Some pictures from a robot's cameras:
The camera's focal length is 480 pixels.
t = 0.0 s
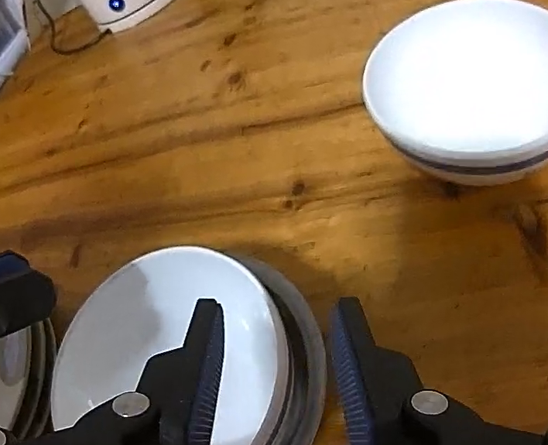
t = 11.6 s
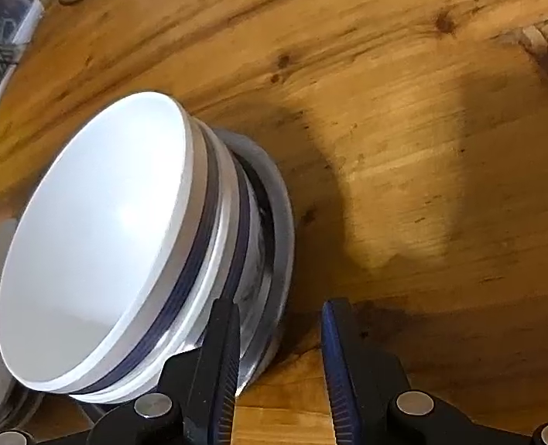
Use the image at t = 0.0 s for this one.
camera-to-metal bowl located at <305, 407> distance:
16 cm
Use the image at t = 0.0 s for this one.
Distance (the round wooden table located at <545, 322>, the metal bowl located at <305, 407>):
11 cm
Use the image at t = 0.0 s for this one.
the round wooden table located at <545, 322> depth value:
18 cm
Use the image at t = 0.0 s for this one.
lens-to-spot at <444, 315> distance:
20 cm
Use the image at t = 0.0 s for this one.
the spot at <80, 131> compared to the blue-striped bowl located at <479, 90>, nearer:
the blue-striped bowl located at <479, 90>
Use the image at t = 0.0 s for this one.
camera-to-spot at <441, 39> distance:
23 cm
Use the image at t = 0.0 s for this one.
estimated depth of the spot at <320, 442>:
19 cm
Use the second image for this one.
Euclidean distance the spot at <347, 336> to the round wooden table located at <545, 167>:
10 cm
